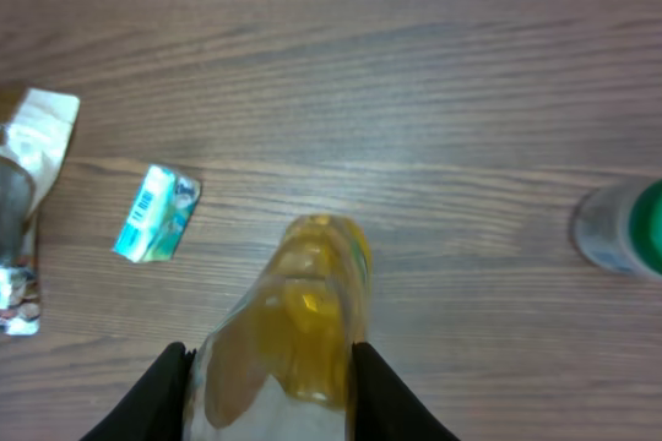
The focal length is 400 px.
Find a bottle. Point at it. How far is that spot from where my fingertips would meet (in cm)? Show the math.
Where the fingertips would meet: pixel (281, 364), depth ~ 9.5 cm
Bottle: pixel (624, 228), depth ~ 25.1 cm
Forward = object depth - fingertip depth = 25.1 - 9.5 = 15.6 cm
Right of the fingertips ~ 21.9 cm
Down from the fingertips ~ -2.8 cm
Straight-line distance = sqrt(forward**2 + right**2 + down**2) = sqrt(15.6**2 + 21.9**2 + (-2.8)**2) = 27.0 cm
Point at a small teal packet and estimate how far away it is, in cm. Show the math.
Location: (167, 197)
Opposite edges: (139, 261), (178, 173)
Size in pixels = sqrt((178 - 139)**2 + (261 - 173)**2) = 96 px
Real size ~ 7.5 cm
Depth = focal length * real size / size in pixels = 400 * 7.5 / 96 = 31.2 cm
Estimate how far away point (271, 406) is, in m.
0.07
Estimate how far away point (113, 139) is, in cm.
36.4
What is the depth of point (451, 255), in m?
0.32
